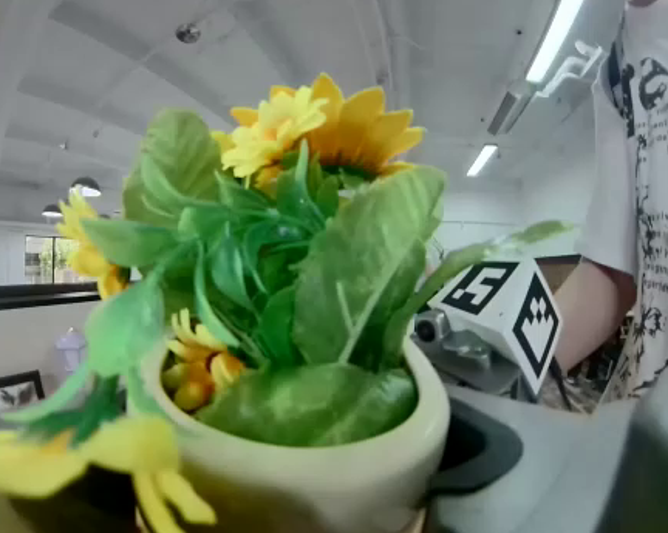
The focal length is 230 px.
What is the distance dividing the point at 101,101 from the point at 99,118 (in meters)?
0.400

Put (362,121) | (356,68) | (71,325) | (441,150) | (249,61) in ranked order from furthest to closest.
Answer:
1. (441,150)
2. (356,68)
3. (249,61)
4. (71,325)
5. (362,121)

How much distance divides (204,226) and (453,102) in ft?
13.779

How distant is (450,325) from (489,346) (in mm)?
34

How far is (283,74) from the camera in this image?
2530 millimetres

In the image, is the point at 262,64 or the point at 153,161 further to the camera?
the point at 262,64

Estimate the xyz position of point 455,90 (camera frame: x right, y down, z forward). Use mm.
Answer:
(1783, -2381, 2731)

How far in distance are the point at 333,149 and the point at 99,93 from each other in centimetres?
427.2

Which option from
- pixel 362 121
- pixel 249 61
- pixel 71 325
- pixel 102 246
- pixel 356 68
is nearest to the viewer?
pixel 102 246

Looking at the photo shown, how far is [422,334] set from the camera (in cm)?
18.5

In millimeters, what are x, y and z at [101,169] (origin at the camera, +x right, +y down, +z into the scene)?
(-4812, -2211, 3199)

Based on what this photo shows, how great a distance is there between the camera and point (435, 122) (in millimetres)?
3577

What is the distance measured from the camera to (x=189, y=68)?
211.6 cm

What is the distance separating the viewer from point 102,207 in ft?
12.593

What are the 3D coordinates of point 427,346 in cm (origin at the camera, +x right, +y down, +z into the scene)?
(7.6, 6.2, 18.0)

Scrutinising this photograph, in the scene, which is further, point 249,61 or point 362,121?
point 249,61

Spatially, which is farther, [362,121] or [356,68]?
[356,68]

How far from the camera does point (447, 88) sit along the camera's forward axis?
273.1 cm

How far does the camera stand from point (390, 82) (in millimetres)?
2587

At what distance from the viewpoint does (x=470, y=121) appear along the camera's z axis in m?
3.348

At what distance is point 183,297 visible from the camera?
0.260 feet

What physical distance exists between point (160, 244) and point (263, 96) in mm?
4016

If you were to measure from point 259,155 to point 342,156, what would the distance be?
0.040 meters
